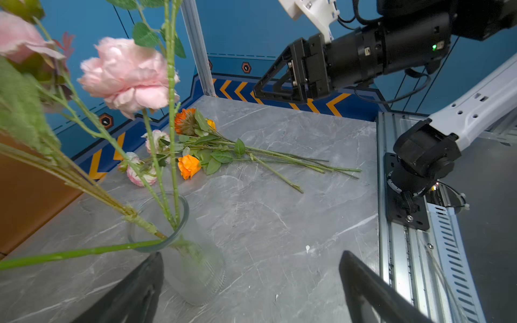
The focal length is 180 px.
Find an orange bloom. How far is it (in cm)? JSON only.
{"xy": [189, 165], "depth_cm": 48.3}
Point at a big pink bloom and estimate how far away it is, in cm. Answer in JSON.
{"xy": [124, 76], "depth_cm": 15.0}
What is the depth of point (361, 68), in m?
0.21
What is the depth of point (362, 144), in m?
0.54
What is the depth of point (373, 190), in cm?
42.9
